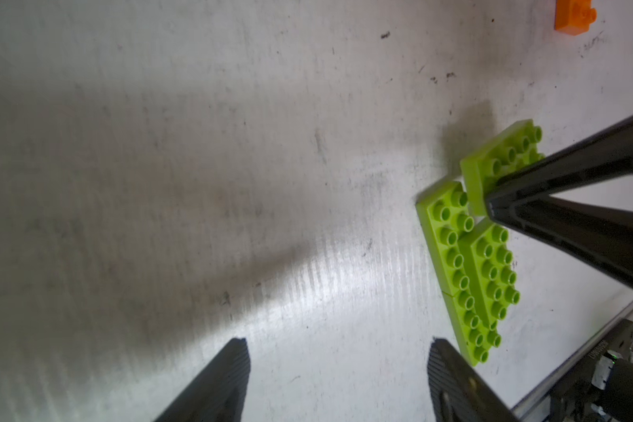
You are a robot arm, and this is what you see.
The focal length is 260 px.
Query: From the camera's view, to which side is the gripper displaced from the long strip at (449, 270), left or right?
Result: left
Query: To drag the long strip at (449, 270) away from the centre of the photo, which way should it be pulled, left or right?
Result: right
